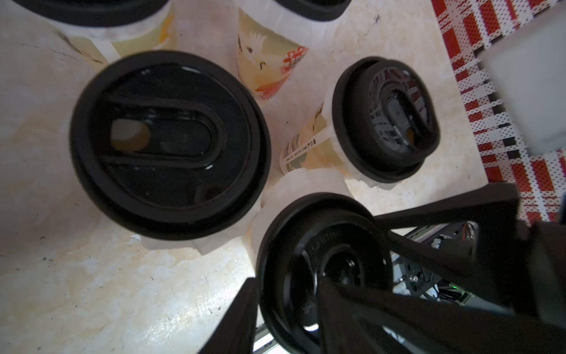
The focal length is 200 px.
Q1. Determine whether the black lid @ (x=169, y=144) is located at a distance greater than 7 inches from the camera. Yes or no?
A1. No

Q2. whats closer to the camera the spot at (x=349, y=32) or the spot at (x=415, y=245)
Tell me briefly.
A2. Going with the spot at (x=415, y=245).

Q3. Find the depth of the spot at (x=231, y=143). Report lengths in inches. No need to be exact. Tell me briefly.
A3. 4 inches, roughly.

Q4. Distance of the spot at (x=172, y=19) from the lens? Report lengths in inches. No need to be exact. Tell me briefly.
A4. Around 5 inches.

